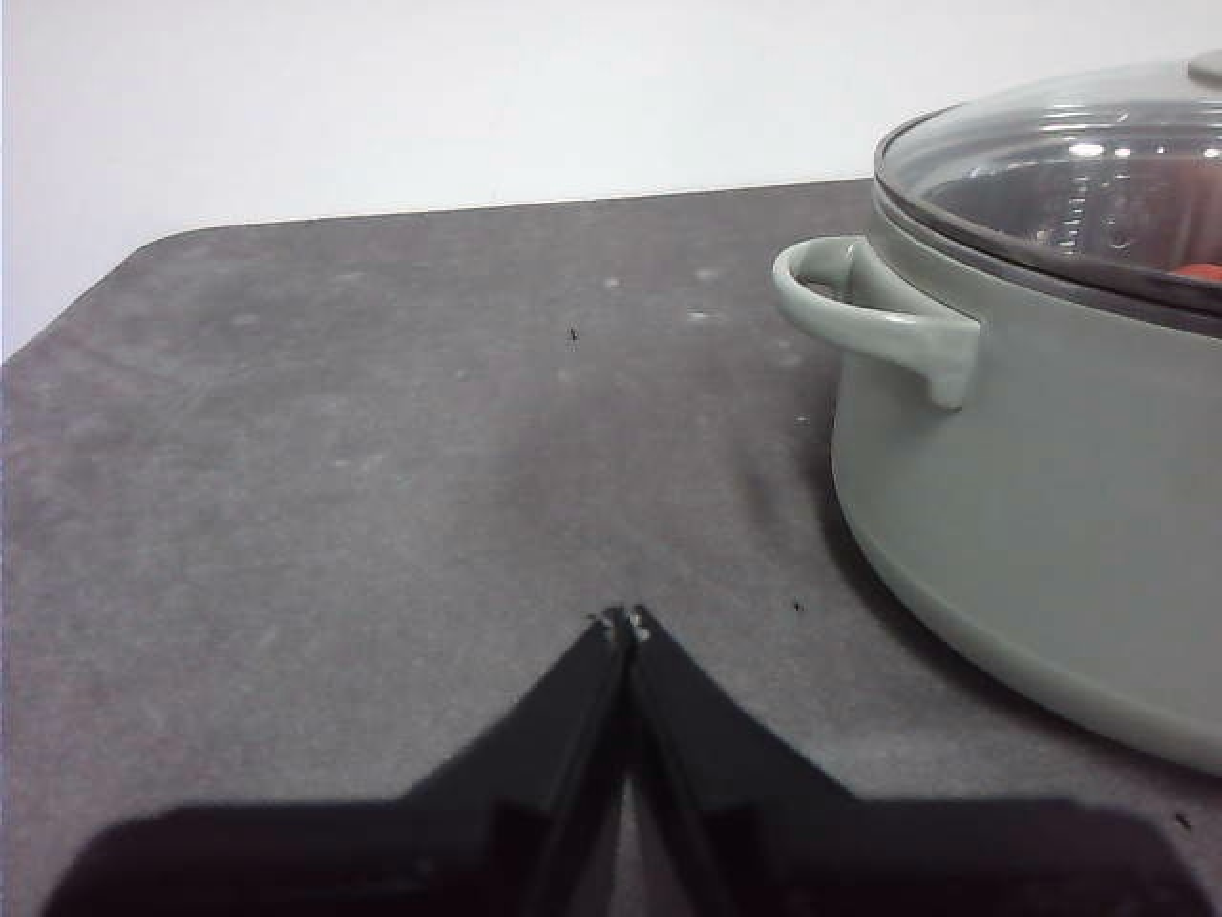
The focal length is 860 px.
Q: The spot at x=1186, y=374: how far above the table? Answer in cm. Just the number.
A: 12.3
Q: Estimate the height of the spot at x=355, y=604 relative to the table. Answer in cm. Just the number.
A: 0.0
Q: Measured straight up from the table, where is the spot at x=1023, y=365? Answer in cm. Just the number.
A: 11.3
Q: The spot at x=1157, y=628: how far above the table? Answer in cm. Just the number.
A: 5.7
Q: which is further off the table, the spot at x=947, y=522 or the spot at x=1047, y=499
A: spot at x=1047, y=499
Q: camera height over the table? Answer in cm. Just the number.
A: 21.4
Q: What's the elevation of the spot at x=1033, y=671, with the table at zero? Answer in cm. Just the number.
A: 2.6
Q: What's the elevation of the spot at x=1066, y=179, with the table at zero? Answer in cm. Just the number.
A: 11.4
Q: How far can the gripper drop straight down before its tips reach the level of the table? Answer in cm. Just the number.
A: 12.0
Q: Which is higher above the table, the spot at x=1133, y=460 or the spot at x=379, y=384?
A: spot at x=1133, y=460
